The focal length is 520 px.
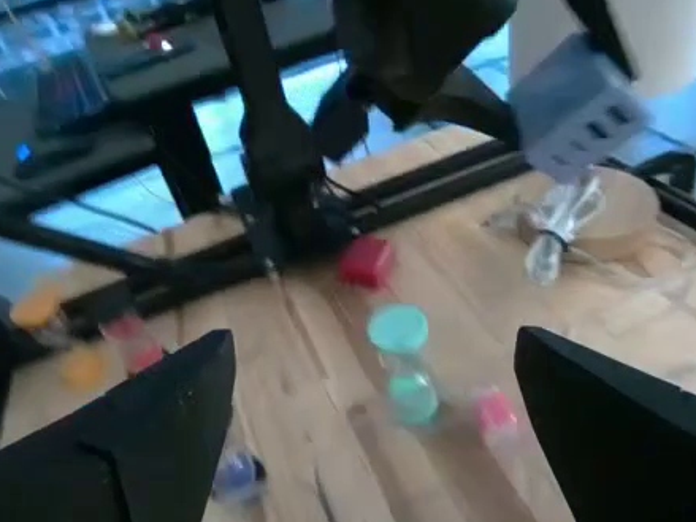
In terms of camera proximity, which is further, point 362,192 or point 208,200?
point 208,200

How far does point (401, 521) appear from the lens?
36.4 cm

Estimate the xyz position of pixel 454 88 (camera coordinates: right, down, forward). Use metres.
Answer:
(0.049, -0.080, 0.238)

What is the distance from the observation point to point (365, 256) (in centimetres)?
56.2

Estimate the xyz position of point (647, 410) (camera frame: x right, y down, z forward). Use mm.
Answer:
(40, 20, 70)

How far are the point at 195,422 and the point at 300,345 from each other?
17.15 inches

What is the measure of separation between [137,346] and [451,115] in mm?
395

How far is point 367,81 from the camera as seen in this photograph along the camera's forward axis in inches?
9.03

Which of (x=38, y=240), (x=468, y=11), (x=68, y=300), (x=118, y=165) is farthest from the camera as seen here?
(x=118, y=165)

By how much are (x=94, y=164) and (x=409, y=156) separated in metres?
0.507

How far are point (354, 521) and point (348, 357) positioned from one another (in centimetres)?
15.4

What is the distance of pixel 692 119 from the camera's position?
7.894 feet

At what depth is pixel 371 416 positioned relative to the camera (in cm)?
43.5

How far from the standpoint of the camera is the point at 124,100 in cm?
80.4

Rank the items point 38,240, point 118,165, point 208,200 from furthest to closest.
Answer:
point 208,200 → point 118,165 → point 38,240

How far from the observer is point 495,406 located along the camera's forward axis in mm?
392

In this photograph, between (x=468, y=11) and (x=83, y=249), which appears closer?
(x=468, y=11)

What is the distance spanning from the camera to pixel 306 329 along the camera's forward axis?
1.734 ft

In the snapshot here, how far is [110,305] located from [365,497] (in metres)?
0.282

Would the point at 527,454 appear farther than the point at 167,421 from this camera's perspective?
Yes

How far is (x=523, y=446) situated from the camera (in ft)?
1.280

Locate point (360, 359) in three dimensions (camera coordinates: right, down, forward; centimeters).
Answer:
(1.2, 9.3, 48.6)

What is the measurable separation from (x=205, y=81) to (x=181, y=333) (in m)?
0.463
